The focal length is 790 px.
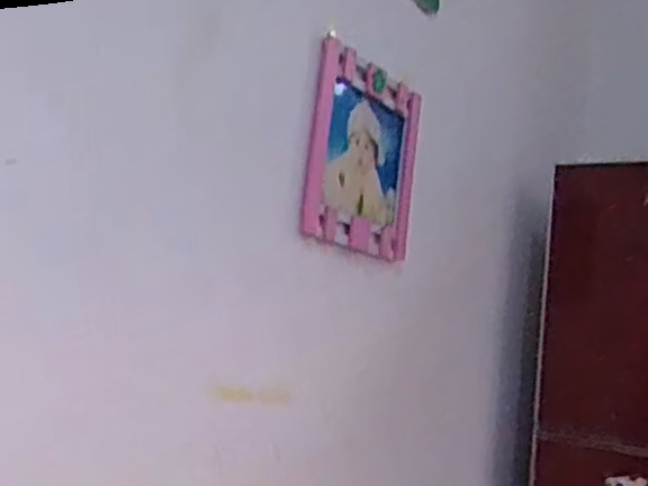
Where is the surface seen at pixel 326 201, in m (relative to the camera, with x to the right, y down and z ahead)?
(0.005, -0.073, 1.403)

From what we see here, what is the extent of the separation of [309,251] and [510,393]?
889mm

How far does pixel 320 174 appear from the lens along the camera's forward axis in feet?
4.50

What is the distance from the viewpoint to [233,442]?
1273mm

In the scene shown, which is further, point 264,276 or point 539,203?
point 539,203

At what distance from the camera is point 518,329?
2.10 meters

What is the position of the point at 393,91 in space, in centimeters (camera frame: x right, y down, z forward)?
(13.6, -29.7, 155.5)

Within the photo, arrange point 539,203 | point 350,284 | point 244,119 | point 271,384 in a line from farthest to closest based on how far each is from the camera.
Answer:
point 539,203 → point 350,284 → point 271,384 → point 244,119

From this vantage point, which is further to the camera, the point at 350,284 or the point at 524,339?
the point at 524,339

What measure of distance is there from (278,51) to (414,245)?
1193 millimetres

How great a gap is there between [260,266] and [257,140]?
215 millimetres

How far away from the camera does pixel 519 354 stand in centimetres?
209.0

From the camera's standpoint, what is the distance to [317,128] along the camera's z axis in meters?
1.35

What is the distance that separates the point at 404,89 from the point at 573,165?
42.03 inches

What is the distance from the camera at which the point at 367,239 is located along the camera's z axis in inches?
59.38

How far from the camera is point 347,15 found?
1480 millimetres

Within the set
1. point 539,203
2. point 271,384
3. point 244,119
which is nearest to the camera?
point 244,119

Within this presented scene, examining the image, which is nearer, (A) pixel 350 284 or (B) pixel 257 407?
(B) pixel 257 407

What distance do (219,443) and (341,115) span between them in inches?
24.04

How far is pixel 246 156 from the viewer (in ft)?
4.17

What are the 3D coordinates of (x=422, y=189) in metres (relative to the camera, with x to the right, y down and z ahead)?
(0.284, -0.155, 2.296)

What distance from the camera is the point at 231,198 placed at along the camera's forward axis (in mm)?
1275

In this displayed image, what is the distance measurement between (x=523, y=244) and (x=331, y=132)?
0.78 m
